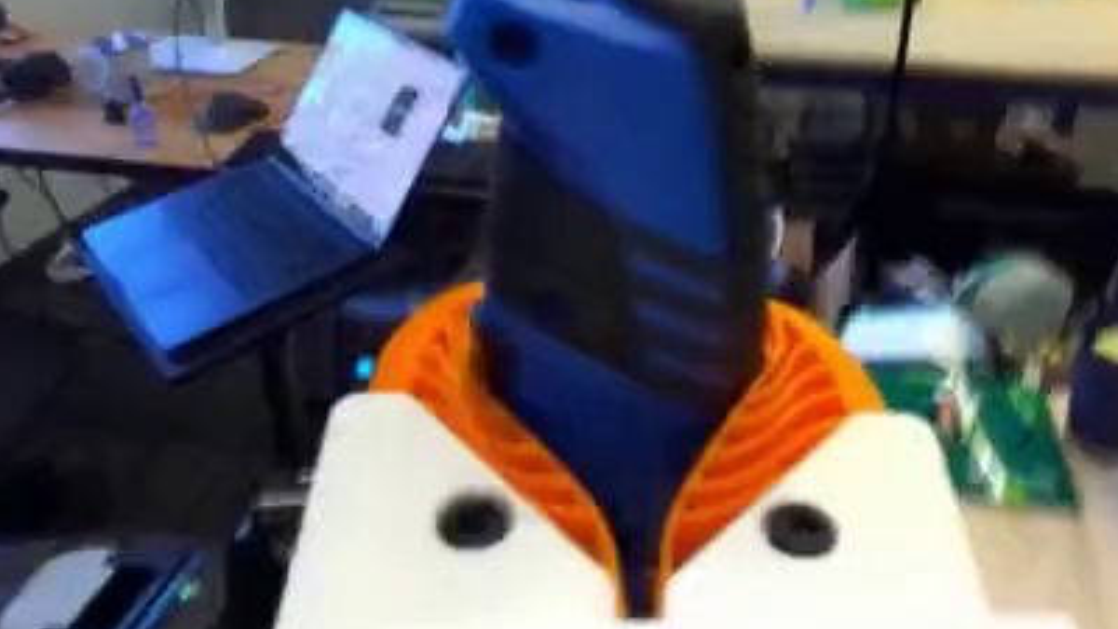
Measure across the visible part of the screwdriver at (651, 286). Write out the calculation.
True size: about 4.7 cm
Endpoints: (482, 301), (766, 277)
Apparent size = sqrt((766 - 482)^2 + (301 - 277)^2) = 285 px
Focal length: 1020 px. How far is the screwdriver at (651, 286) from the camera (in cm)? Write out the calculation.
Distance = focal length * true size / apparent size = 1020 * 4.7 / 285 = 16.8 cm
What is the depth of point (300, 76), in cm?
191.8
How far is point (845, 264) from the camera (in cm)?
117.2
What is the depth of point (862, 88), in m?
2.149
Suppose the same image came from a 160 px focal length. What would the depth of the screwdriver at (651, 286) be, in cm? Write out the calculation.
Distance = focal length * true size / apparent size = 160 * 4.7 / 285 = 2.6 cm
